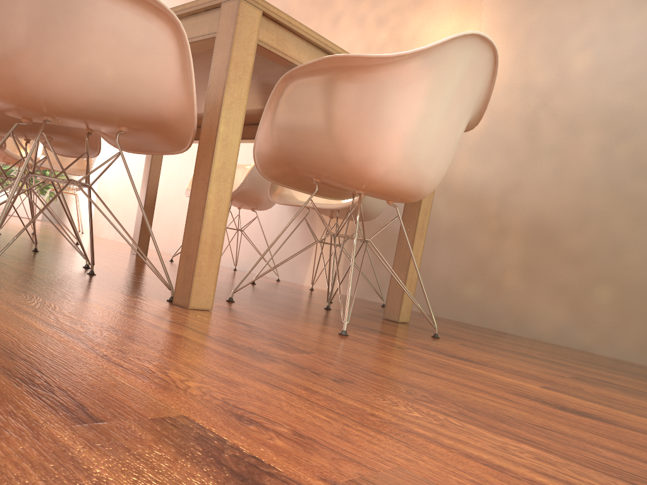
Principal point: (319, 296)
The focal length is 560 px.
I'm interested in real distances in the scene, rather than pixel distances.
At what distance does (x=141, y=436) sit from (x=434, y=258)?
8.38 ft

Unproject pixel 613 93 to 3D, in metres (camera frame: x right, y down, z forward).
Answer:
(1.26, -0.87, 2.39)

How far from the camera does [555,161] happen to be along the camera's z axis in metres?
2.54

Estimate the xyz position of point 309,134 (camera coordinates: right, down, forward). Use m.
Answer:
(-0.03, -0.47, 1.61)

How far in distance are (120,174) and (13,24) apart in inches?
168

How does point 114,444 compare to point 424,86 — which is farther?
point 424,86

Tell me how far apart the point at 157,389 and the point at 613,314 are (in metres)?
2.19

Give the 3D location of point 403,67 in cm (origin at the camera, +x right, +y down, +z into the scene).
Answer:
(22, -60, 146)

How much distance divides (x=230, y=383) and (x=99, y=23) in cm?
94

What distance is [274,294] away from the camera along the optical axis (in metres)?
2.39

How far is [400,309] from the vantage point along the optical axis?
213 cm

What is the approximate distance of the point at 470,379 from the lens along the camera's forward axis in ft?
3.75

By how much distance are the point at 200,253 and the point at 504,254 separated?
5.67 feet

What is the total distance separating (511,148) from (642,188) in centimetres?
63

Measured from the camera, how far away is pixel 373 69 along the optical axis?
4.79ft

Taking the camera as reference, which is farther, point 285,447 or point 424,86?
point 424,86

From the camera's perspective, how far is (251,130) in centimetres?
280

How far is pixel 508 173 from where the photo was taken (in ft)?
8.81

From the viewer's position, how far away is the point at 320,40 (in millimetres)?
1586

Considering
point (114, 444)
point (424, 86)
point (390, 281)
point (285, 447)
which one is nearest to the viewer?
point (114, 444)

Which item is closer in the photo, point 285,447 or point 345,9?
point 285,447

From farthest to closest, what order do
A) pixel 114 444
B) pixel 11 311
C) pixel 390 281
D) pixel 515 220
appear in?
1. pixel 515 220
2. pixel 390 281
3. pixel 11 311
4. pixel 114 444

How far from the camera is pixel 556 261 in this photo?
8.22 feet
